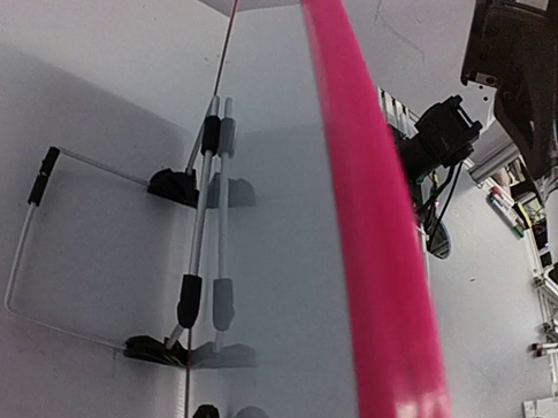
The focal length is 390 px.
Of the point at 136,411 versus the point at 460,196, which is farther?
the point at 460,196

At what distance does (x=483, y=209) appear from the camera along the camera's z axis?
766mm

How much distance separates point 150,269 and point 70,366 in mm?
108

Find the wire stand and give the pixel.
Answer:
(29, 249)

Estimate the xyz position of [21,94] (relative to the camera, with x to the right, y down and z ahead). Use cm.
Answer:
(-25.9, -11.8, 32.6)

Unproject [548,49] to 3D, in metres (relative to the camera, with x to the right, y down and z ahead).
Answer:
(0.138, -0.082, 0.157)

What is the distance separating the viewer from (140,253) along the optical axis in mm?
321

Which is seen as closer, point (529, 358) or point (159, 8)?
point (159, 8)

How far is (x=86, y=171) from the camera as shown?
330mm

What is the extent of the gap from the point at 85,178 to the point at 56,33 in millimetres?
218

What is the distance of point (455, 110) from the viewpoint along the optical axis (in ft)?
1.71

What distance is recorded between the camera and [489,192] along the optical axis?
84.3cm

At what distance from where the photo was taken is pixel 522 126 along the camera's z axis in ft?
0.60

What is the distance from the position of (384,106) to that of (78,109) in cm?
54.9

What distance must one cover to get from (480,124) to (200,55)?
1.334 ft

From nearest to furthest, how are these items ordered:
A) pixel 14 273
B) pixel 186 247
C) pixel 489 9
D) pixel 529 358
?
pixel 489 9 < pixel 14 273 < pixel 186 247 < pixel 529 358

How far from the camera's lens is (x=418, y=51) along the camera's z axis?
2.146 feet

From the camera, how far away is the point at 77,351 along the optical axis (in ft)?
0.82
